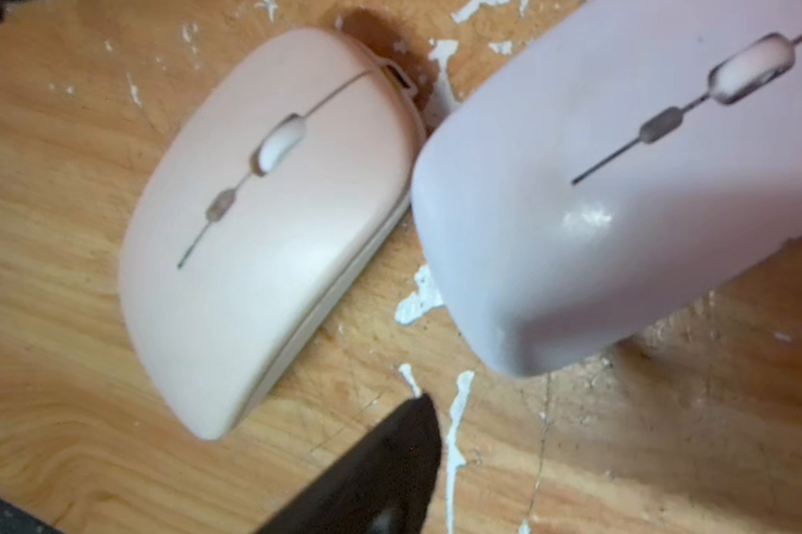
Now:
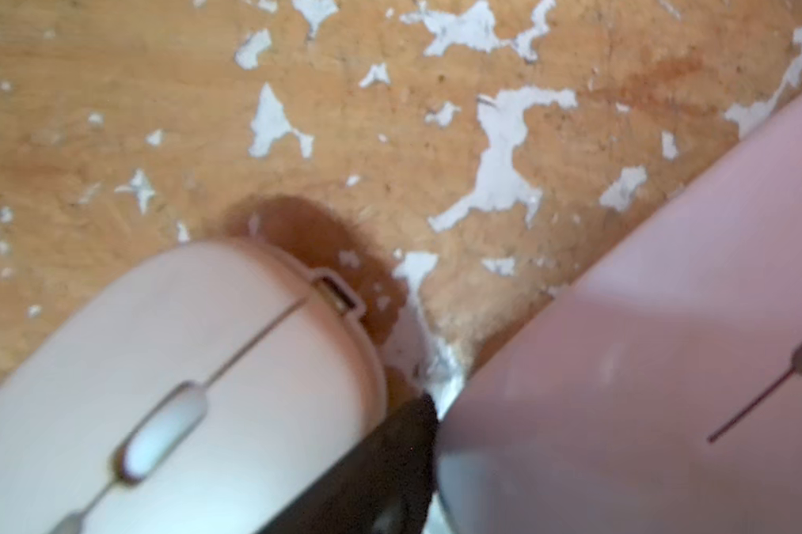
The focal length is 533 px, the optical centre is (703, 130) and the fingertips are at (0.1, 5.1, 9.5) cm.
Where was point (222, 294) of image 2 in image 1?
[315, 60]
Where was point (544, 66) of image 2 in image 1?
out of view
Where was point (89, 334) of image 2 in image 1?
[234, 85]
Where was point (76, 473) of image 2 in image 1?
[229, 166]
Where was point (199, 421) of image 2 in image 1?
[300, 138]
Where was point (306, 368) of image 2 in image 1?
[369, 114]
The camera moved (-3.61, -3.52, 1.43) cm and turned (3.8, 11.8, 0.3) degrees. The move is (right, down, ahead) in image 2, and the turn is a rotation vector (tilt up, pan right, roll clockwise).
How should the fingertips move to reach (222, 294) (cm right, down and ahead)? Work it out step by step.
Same point in image 1: (315, 60)
Lens distortion: small, but non-square pixels can throw off triangulation
Depth by eye ≈ 9.2 cm
Right of the camera ≈ -8.3 cm
Down from the camera ≈ 2.6 cm
From the fingertips = (right, down, depth) - fingertips = (-8.3, 2.6, 9.2) - (0.1, 5.1, 9.5) = (-8.4, -2.5, -0.3) cm
Between the fingers? no
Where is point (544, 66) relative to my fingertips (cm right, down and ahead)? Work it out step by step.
Same point in image 1: out of view, so can't triangulate
Depth by eye ≈ 10.8 cm
Right of the camera = (x - centre x) × depth / focal length = (544 - 703) × 10.8 / 533 = -3.2 cm
Down from the camera = (y - centre y) × depth / focal length = (66 - 130) × 10.8 / 533 = -1.3 cm
From the fingertips = (right, down, depth) - fingertips = (-3.2, -1.3, 10.8) - (0.1, 5.1, 9.5) = (-3.3, -6.4, 1.3) cm
Between the fingers? no
